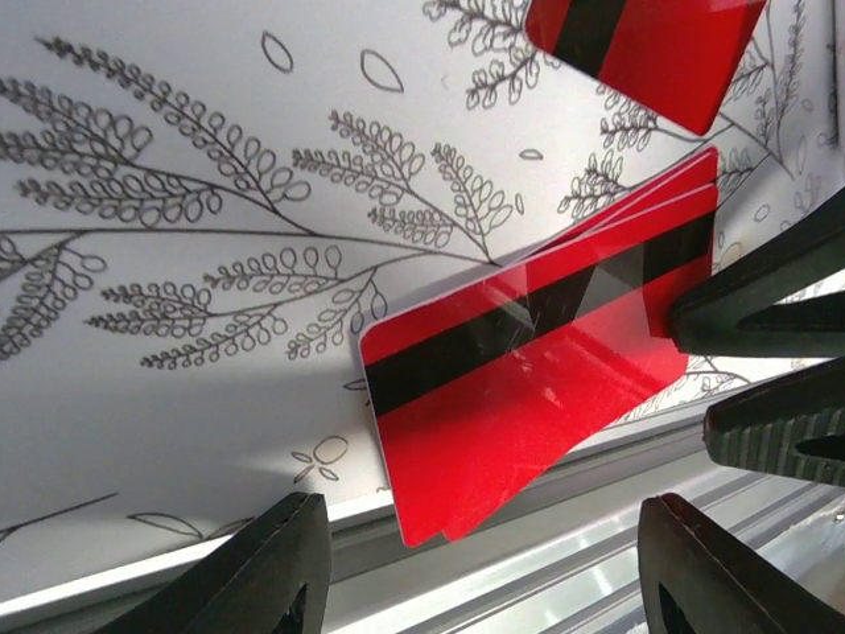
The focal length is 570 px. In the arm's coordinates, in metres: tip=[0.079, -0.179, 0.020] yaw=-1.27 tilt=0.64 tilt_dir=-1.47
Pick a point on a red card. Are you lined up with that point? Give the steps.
Red card: pixel (506, 369)
Going straight down, the gripper lands at: (429, 458)
Offset right in the image ≈ 0.018 m
Offset up in the image ≈ 0.013 m
Image right, in the arm's axes = (cos(yaw), sin(yaw)) = (cos(-1.27), sin(-1.27)) = (0.296, -0.955)
Image up, in the arm's axes = (-sin(yaw), cos(yaw)) = (0.955, 0.296)
Move = offset right × image right + offset up × image up = 0.018 × (0.296, -0.955) + 0.013 × (0.955, 0.296) = (0.018, -0.013) m
New position = tip + move = (0.079, -0.179) + (0.018, -0.013) = (0.097, -0.192) m
Length of the move = √(0.018² + (-0.013)²) = 0.022 m
Lined up (within 0.02 m)? 0.022 ≥ 0.02, so no
